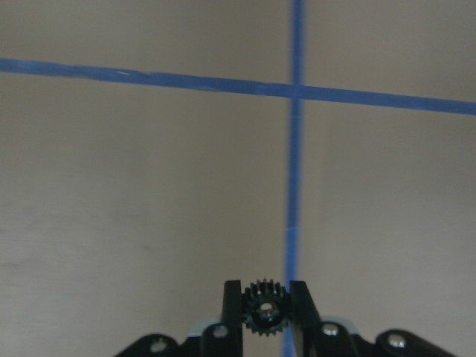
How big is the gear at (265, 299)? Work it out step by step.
Actual size ≈ 2.2 cm
Edge pixels: (265, 280), (267, 334)
Size in pixels = √((267 − 265)² + (334 − 280)²) = 54 px
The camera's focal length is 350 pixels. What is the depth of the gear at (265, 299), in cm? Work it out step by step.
Depth = focal length × actual size ÷ size in pixels = 350 × 2.2 ÷ 54 = 14.3 cm
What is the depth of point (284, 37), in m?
0.259
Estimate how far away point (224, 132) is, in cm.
25.8
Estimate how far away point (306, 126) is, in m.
0.262
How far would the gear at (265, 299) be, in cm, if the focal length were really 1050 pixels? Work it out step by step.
Depth = focal length × actual size ÷ size in pixels = 1050 × 2.2 ÷ 54 = 42.8 cm
